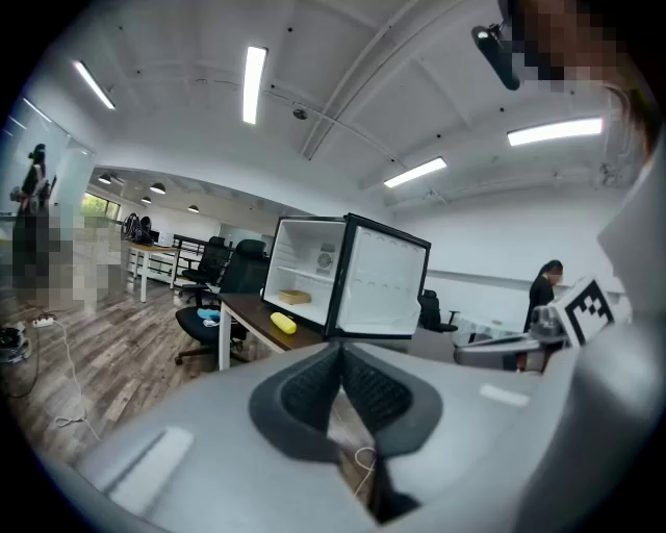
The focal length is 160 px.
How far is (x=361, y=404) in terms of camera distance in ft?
0.256

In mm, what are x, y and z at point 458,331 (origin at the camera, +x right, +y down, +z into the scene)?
(2252, 1239, 2338)

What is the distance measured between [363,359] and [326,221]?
0.637m

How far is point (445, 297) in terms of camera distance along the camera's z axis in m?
3.197

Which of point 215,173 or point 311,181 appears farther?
point 311,181

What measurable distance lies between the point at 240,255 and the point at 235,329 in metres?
0.693

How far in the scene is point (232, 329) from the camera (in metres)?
0.990

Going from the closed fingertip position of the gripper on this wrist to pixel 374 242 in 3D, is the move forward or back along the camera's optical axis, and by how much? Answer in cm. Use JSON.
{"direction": "forward", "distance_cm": 49.6}

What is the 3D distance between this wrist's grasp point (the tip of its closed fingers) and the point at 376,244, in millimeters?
538

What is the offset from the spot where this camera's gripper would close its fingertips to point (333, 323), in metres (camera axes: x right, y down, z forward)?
(-0.018, 0.166, 0.455)

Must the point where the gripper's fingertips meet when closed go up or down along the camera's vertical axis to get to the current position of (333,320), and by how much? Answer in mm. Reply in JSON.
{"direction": "down", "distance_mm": 154}

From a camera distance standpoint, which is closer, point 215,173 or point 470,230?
point 215,173

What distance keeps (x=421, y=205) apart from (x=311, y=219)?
433.5 centimetres

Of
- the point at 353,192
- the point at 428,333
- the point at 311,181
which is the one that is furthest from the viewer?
the point at 353,192

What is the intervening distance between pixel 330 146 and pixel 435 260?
139.57 inches

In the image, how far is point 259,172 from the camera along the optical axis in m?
2.869

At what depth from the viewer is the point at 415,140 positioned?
6.811 ft

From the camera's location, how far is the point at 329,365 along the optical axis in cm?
9.1

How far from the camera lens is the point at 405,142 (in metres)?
2.196

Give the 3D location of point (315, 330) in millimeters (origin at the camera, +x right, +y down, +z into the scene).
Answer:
(-85, 277, 627)

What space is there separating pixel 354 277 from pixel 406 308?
0.992 ft

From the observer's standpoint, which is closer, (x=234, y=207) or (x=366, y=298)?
(x=366, y=298)

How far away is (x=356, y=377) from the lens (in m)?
0.086

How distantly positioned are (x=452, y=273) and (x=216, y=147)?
19.028ft

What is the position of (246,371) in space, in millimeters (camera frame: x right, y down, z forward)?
(-45, 53, 63)

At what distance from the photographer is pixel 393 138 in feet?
7.236

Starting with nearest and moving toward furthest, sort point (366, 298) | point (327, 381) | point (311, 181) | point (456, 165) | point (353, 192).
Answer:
1. point (327, 381)
2. point (366, 298)
3. point (456, 165)
4. point (311, 181)
5. point (353, 192)
